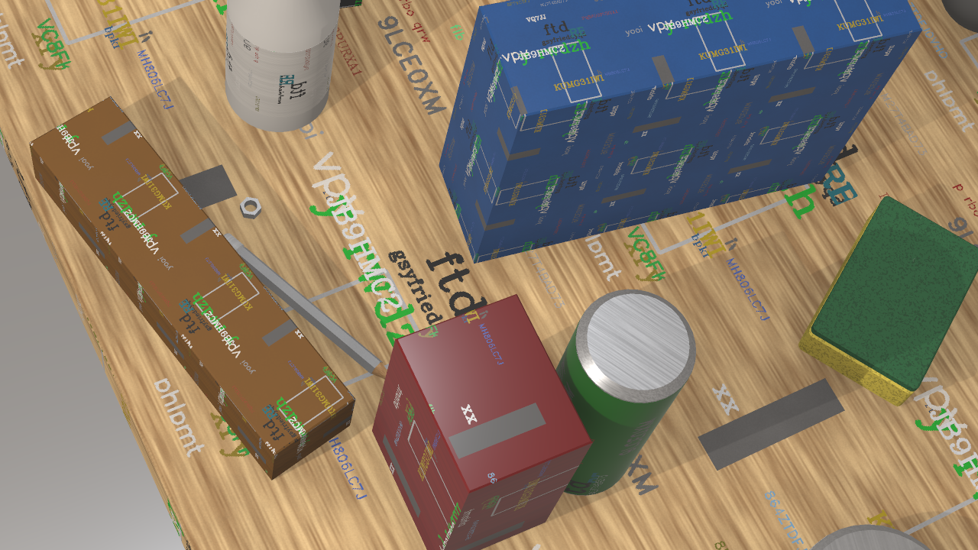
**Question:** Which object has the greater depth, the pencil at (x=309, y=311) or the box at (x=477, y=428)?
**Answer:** The pencil sits farther back.

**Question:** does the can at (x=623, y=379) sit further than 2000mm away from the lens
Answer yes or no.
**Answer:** No.

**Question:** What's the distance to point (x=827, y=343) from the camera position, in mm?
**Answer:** I'd say 881mm.

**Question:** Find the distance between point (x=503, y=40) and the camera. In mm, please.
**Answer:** It's 775mm away.

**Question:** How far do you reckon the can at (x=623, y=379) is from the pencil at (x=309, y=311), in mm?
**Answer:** 197mm or so.

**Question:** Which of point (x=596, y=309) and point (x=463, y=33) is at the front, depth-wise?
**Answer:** Looks like point (x=596, y=309).

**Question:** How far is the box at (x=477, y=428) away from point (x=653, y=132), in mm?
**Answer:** They're about 180mm apart.

